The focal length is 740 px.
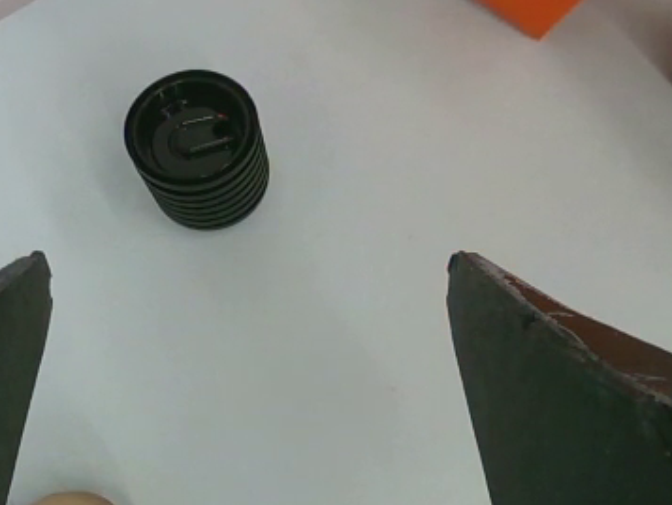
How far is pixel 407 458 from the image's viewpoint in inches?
19.73

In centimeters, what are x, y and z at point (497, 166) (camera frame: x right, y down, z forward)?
(11.8, -6.4, 55.6)

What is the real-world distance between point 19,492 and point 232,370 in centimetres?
16.8

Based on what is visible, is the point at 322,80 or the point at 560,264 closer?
the point at 560,264

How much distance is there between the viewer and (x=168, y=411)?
51.3 centimetres

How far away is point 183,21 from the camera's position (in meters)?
0.61

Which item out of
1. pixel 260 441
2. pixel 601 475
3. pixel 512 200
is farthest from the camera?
pixel 512 200

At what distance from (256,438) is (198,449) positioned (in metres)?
0.04

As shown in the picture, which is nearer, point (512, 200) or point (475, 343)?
point (475, 343)

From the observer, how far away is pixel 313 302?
532mm

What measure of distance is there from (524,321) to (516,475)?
0.03 m

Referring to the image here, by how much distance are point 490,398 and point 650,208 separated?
1.511 ft

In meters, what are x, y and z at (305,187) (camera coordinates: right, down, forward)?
(-0.024, -0.050, 0.557)

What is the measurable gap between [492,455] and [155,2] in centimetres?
57.4

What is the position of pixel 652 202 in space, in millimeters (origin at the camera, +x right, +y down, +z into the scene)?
(222, -37, 544)

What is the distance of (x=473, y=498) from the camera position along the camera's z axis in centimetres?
49.3

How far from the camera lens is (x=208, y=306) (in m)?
0.53

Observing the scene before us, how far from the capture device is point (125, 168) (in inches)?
22.35

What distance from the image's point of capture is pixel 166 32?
0.60m

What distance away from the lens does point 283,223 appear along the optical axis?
54.9 centimetres

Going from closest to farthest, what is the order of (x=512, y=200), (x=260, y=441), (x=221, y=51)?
(x=260, y=441)
(x=512, y=200)
(x=221, y=51)

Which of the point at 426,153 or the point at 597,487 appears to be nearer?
the point at 597,487

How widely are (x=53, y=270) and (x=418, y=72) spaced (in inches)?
12.73
